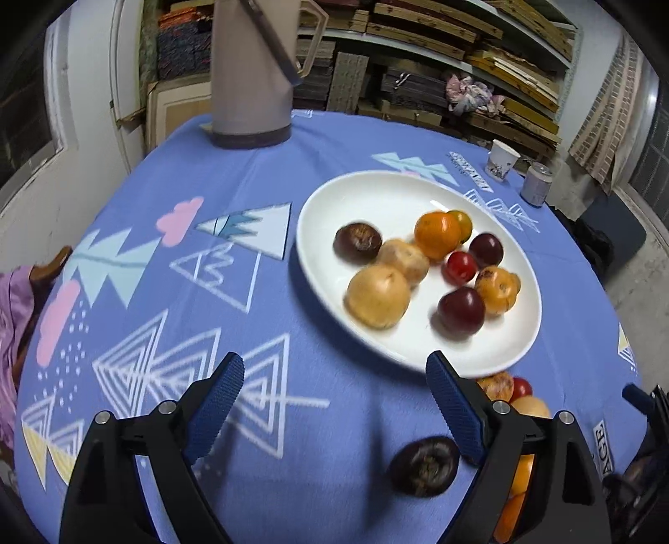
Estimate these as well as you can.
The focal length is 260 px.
camera depth of the surface at x=342, y=259 (centimeters) = 23.1
range to the surface at x=272, y=419 (centimeters) = 14.7
depth reading for the surface at x=521, y=360 (centimeters) = 19.8
the surface at x=504, y=438 z-depth (centimeters) = 5.4
direct distance the surface at x=521, y=360–the surface at x=392, y=204 (centimeters) = 22.9
the surface at x=392, y=204 depth estimate (centimeters) = 29.6
